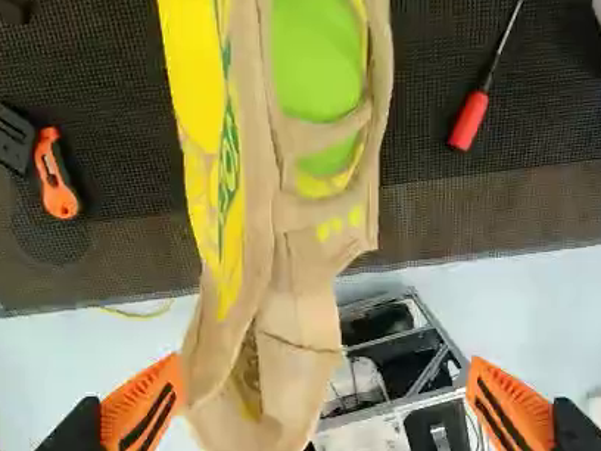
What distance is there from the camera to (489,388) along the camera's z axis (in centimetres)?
14.0

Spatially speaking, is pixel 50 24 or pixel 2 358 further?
pixel 2 358

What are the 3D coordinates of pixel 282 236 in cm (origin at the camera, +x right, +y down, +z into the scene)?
(-1.1, 0.8, 21.3)

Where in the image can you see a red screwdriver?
(472, 118)

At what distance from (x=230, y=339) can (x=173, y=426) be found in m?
1.414

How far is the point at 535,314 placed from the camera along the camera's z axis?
1.197 metres

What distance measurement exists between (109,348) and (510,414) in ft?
4.603

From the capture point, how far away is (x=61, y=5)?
1.383ft

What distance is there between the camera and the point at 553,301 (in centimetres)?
118.5

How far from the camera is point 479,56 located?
0.432 m

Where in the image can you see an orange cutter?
(56,176)

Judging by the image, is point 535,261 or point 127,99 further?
point 535,261

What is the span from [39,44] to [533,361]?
1.610 m

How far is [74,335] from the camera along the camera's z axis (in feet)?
4.036

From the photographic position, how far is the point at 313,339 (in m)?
0.219

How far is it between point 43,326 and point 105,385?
0.296 metres

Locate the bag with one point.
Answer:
(283,258)

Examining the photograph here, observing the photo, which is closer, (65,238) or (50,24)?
(50,24)

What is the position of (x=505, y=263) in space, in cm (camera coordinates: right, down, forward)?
(70.5, 12.7, 115.5)

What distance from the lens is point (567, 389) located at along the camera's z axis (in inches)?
49.97
